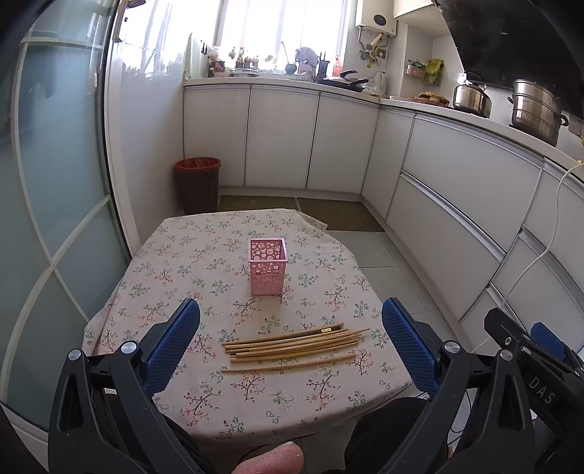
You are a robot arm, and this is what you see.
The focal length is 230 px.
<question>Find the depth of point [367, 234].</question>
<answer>roughly 1251mm</answer>
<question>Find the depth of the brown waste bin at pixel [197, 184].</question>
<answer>roughly 1068mm</answer>
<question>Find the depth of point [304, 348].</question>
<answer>roughly 372mm</answer>
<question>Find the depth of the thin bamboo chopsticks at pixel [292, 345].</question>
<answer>roughly 373mm</answer>
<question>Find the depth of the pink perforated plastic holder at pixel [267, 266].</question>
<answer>roughly 427mm</answer>
